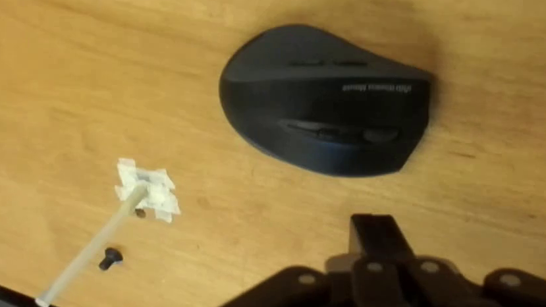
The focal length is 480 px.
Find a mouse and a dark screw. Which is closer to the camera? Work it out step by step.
Mouse: at (325, 103), depth ≈ 21.0 cm
Dark screw: at (112, 253), depth ≈ 38.2 cm
Comparison: 21.0 < 38.2
Answer: mouse
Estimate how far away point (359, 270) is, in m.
0.126
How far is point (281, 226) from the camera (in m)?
0.311
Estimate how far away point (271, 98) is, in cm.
21.8
